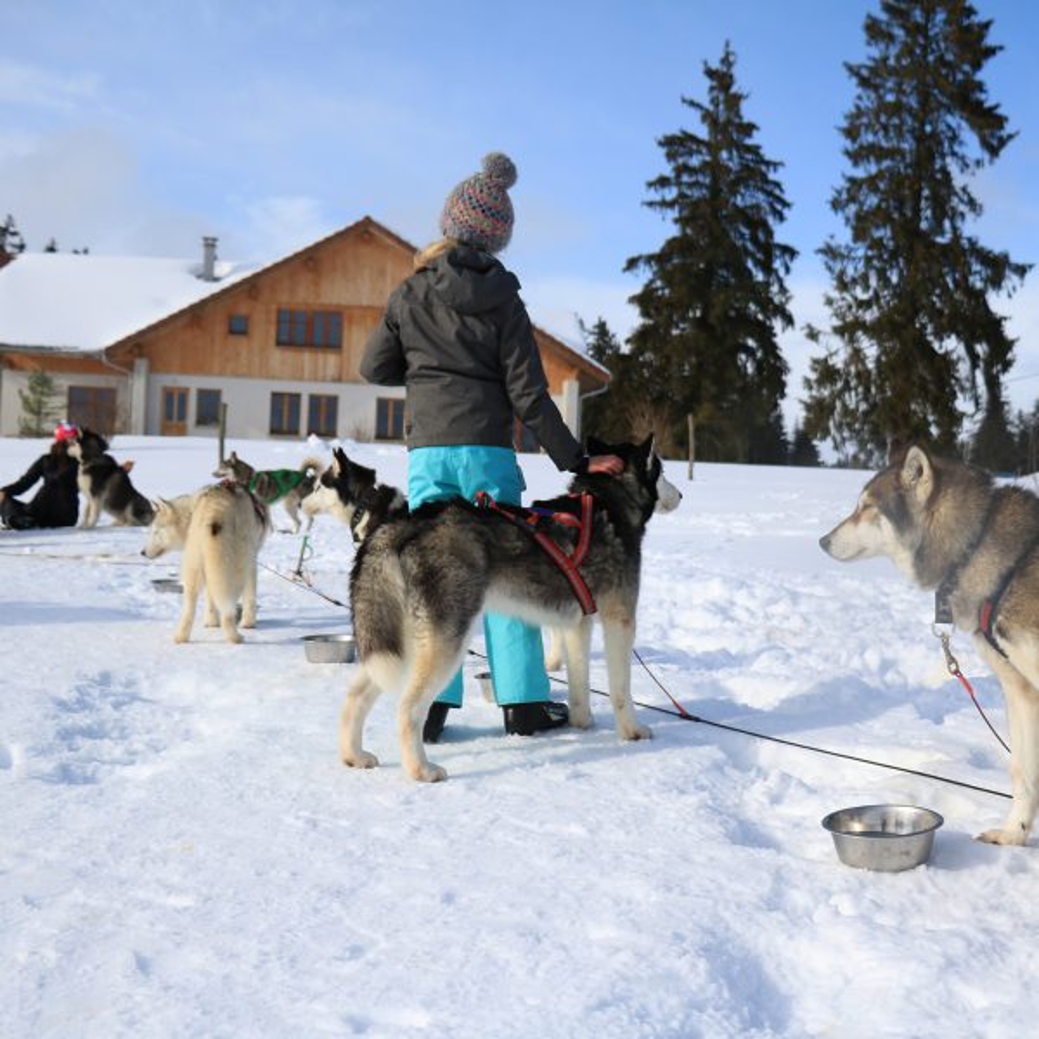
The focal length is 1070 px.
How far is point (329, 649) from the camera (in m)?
5.809
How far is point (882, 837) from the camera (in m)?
3.094
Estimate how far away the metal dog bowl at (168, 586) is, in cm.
800.8
